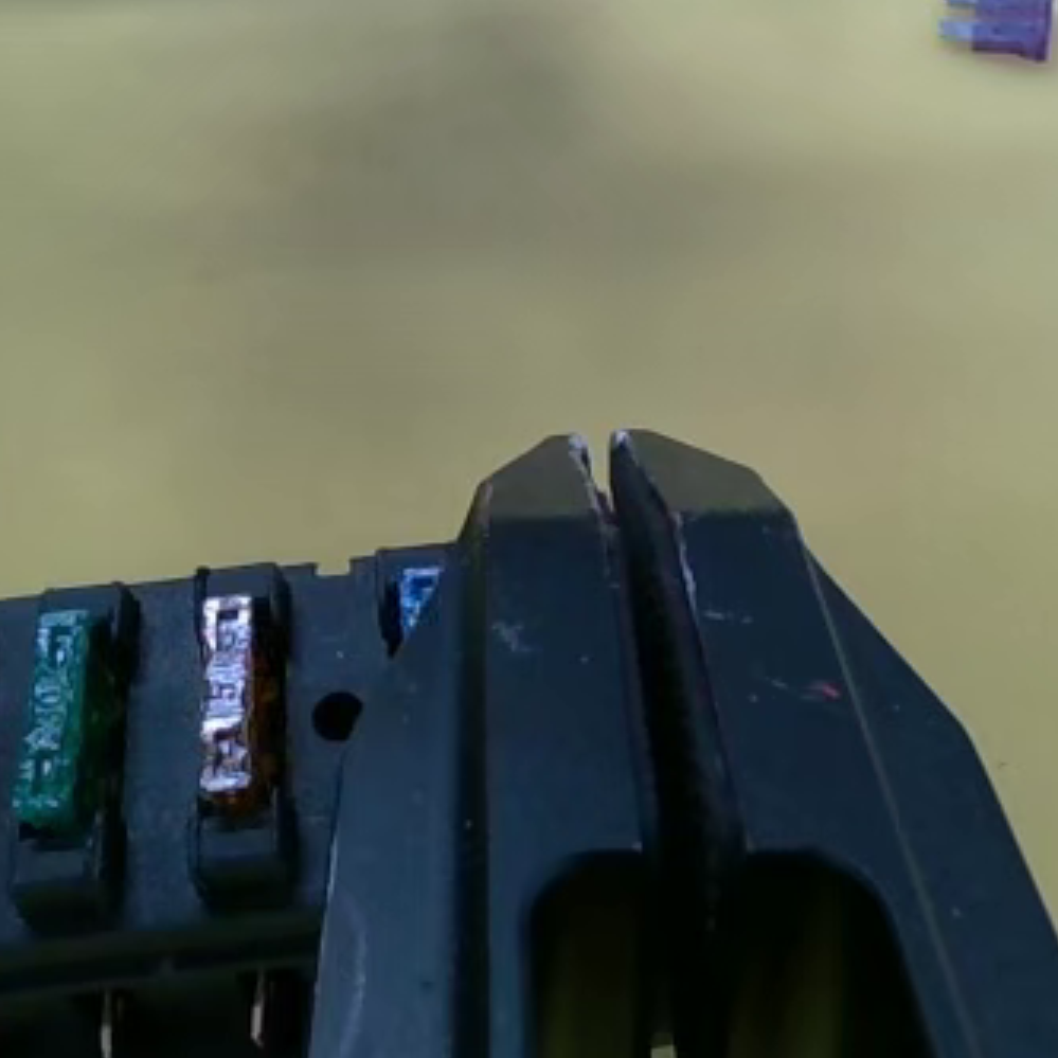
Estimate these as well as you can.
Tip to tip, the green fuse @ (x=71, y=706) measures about 22 millimetres.
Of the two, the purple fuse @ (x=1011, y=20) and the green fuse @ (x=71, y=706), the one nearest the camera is the green fuse.
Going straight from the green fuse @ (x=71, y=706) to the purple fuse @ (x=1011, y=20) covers 195 millimetres.
